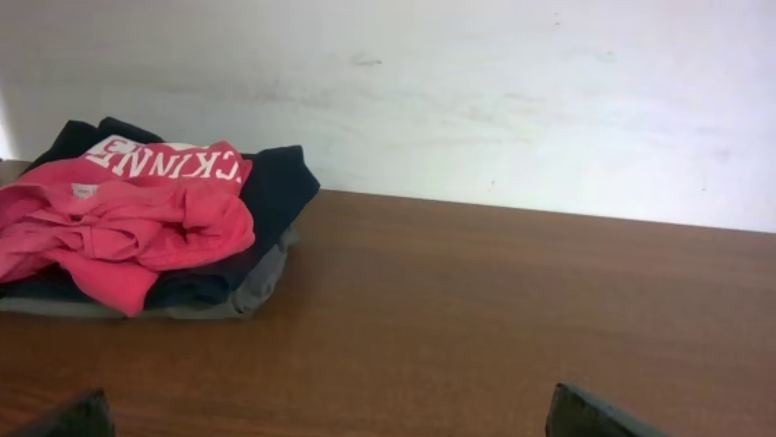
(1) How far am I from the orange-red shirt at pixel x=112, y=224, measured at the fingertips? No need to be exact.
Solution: The orange-red shirt at pixel x=112, y=224 is 11 in away.
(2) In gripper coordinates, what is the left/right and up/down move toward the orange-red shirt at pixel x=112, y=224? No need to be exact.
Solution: It's 6 in to the left and 2 in down in the gripper's frame.
